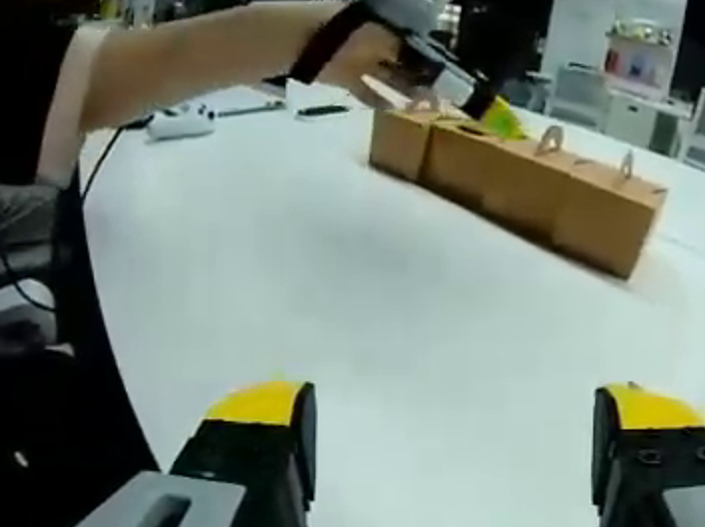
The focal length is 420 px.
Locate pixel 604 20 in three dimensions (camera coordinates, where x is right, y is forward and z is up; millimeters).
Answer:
(3015, 3888, 2979)

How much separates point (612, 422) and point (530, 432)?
155 millimetres

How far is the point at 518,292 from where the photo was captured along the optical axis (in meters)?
0.344

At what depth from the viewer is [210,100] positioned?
2.860ft

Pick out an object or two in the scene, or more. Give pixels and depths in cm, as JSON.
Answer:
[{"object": "boxes", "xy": [518, 186], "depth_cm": 42.9}]

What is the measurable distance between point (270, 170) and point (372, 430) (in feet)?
1.335

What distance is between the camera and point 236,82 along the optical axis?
1.084 ft

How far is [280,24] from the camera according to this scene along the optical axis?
294 mm

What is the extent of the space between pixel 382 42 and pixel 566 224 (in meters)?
0.259

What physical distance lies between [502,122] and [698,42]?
507.0 cm

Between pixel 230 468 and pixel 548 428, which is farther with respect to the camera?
pixel 548 428

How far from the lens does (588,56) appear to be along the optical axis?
4220mm

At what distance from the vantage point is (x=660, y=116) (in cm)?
240.5

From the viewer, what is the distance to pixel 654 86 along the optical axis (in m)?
2.828

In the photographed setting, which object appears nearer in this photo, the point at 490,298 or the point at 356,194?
the point at 490,298

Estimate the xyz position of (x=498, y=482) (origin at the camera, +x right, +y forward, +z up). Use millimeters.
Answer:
(69, 194, -119)

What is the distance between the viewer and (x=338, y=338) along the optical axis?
0.959ft

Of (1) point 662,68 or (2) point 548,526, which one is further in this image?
(1) point 662,68
